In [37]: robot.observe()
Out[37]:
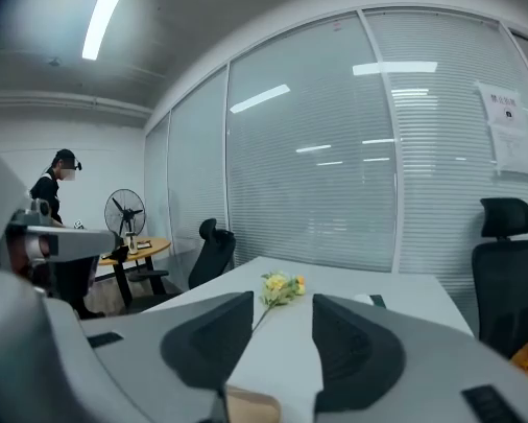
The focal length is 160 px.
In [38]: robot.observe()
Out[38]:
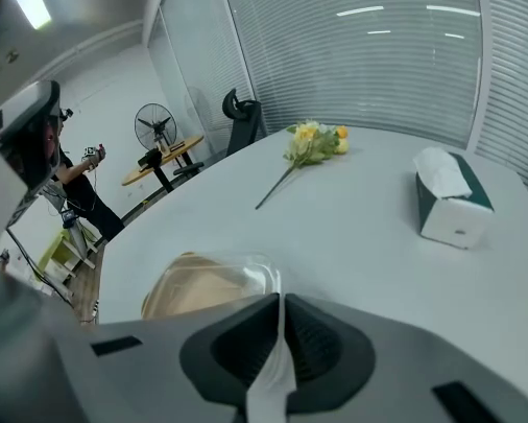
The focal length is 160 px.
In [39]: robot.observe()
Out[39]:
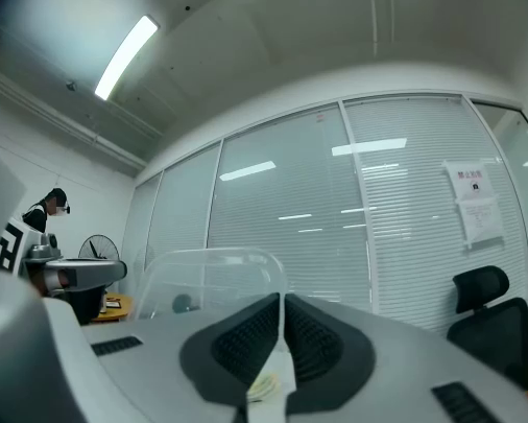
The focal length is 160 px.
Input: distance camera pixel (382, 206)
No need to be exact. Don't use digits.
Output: Twenty-six inches
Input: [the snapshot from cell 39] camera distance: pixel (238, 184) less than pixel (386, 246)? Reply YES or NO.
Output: NO
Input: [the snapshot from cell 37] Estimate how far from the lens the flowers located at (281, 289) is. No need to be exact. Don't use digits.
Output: Twenty inches
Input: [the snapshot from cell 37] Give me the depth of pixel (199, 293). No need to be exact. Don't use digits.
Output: Twenty-four inches
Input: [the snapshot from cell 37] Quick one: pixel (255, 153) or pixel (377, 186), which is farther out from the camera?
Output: Pixel (255, 153)
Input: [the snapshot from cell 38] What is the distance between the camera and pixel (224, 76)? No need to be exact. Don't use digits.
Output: Thirty-seven inches
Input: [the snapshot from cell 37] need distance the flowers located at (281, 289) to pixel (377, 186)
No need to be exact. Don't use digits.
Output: Twenty-four inches
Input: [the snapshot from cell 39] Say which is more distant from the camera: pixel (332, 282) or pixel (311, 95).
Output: Pixel (311, 95)
